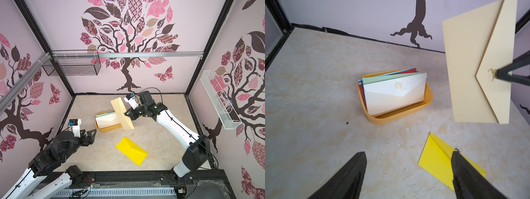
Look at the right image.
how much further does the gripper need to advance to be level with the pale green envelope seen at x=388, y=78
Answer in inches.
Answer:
about 11.2in
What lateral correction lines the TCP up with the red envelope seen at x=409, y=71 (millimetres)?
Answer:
right 13mm
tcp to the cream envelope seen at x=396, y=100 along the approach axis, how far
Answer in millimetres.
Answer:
about 262mm
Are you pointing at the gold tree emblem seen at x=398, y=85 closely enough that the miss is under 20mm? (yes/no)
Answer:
no
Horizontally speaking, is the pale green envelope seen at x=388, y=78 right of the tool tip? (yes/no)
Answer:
no
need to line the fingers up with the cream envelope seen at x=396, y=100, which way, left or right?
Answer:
left
